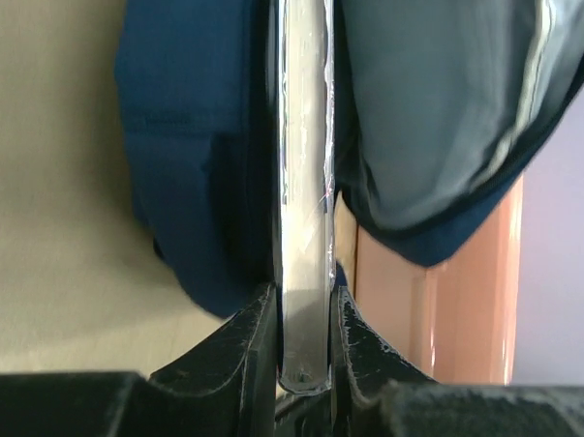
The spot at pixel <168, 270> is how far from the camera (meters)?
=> 0.305 m
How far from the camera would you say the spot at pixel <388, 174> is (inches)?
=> 9.7 in
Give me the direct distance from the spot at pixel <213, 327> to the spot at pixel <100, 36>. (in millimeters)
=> 222 mm
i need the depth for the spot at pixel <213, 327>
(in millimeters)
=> 347 mm
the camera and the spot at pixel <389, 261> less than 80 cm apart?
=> Yes
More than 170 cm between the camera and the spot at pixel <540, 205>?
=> No
